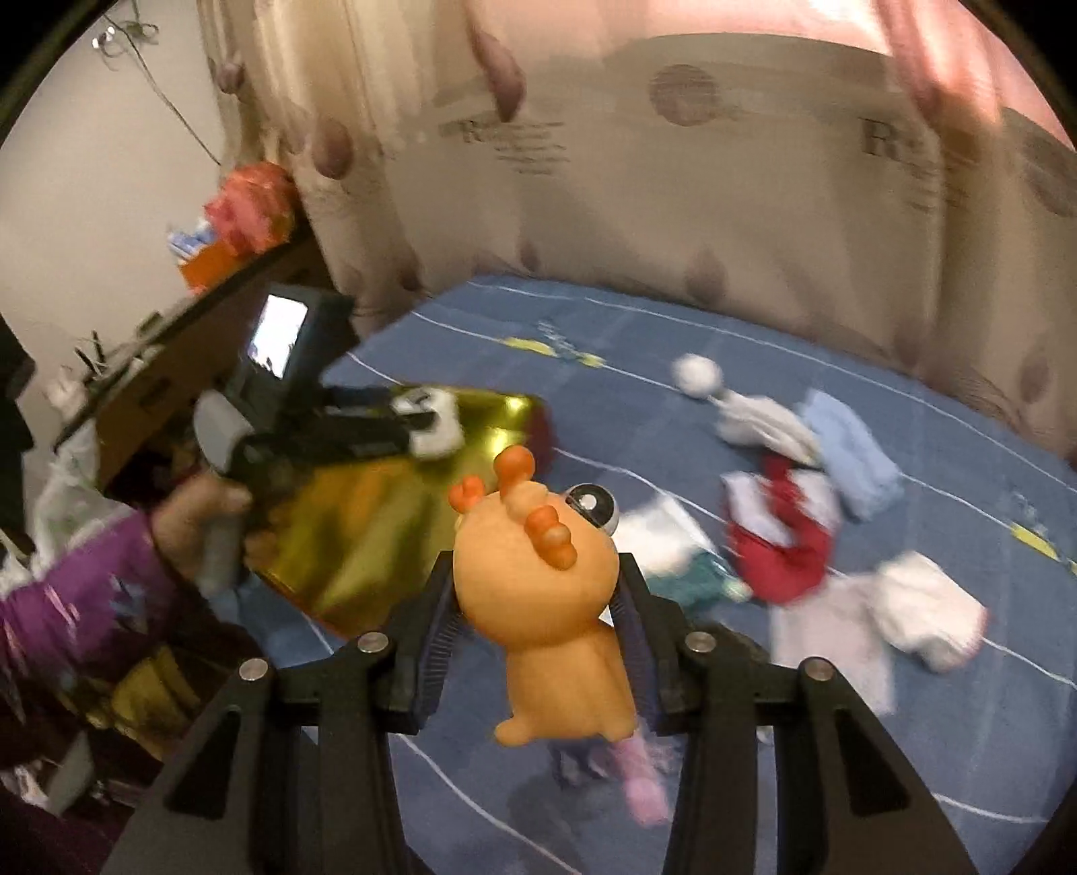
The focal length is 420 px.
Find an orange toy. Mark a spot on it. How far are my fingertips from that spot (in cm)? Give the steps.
Where the fingertips would meet: at (539, 571), depth: about 12.9 cm
Orange toy: at (536, 569), depth: about 9.6 cm
Forward = object depth - fingertip depth = 9.6 - 12.9 = -3.3 cm
Right of the fingertips: about -0.1 cm
Down from the fingertips: about -1.0 cm
Straight-line distance = sqrt(forward^2 + right^2 + down^2) = sqrt((-3.3)^2 + (-0.1)^2 + (-1.0)^2) = 3.4 cm
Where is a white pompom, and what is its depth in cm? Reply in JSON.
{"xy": [697, 375], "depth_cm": 35.7}
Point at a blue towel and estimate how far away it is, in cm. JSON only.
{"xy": [861, 472], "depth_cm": 23.9}
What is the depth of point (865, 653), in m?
0.17
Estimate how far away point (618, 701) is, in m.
0.10
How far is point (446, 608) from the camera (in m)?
0.09
